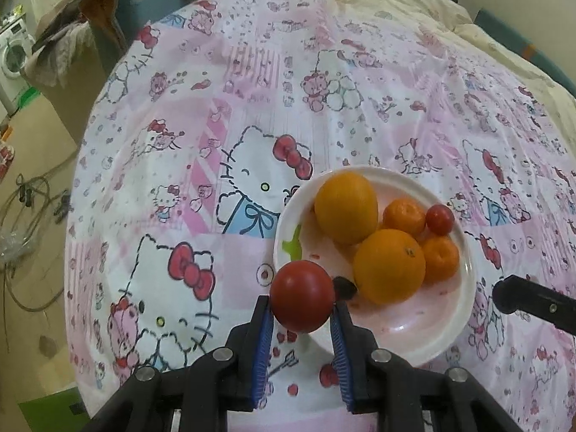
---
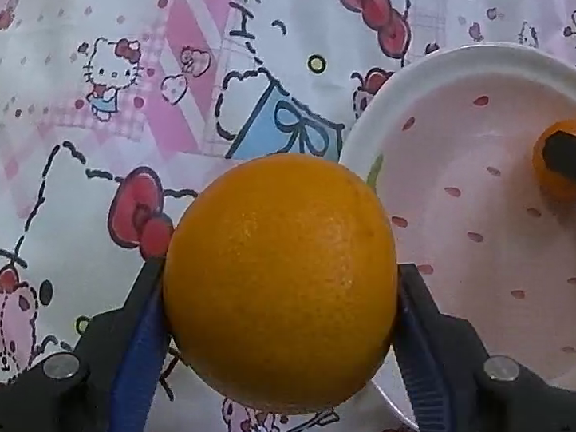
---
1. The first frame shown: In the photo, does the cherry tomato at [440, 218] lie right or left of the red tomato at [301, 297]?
Right
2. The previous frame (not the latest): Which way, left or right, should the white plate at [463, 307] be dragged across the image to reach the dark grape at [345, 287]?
Left
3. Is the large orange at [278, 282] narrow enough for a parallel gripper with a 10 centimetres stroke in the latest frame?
Yes
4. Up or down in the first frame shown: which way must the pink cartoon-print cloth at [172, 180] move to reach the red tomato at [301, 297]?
Down
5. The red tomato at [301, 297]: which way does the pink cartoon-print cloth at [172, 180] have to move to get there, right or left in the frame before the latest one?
Right
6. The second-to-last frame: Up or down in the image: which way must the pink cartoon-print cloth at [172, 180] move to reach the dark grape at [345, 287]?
Down
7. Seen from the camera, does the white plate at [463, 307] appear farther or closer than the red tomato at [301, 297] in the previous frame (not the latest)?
Farther
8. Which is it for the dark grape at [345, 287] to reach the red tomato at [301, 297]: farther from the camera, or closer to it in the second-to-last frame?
Closer
